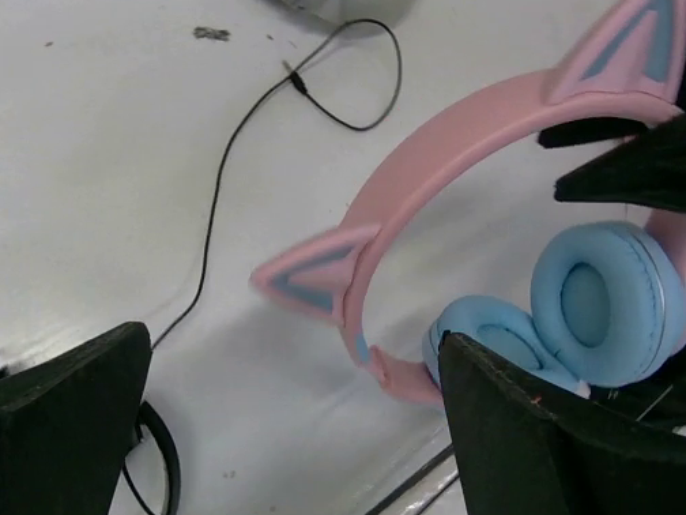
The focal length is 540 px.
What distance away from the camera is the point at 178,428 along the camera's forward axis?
35.4 cm

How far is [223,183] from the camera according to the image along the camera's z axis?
406mm

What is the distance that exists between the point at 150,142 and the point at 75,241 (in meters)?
0.092

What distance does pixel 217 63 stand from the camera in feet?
1.398

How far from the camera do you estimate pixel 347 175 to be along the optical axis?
452 millimetres

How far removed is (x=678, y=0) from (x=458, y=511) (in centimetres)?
37.3

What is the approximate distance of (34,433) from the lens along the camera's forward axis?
87mm

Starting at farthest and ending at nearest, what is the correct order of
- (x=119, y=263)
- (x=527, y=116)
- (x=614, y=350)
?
(x=119, y=263)
(x=614, y=350)
(x=527, y=116)

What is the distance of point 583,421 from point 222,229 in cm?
34.2

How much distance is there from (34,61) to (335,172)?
0.236m

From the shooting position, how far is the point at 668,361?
504mm

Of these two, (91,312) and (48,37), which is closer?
(91,312)

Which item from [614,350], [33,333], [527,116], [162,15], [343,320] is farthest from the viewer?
[162,15]

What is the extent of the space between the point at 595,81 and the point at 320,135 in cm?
28.1

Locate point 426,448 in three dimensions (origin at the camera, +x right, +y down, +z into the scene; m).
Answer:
(0.067, 0.153, 0.426)

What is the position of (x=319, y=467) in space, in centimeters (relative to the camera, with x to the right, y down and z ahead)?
(-1.8, 15.5, 38.7)

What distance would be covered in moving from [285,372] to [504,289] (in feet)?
0.725

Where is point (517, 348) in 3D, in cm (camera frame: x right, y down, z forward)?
(9.8, 5.1, 30.4)

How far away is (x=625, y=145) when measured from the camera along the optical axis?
0.719 ft

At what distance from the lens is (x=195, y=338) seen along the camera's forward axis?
0.372 meters

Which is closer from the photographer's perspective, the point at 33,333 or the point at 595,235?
the point at 595,235

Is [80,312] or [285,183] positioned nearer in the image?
[80,312]

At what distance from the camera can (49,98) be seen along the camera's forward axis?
1.204 ft
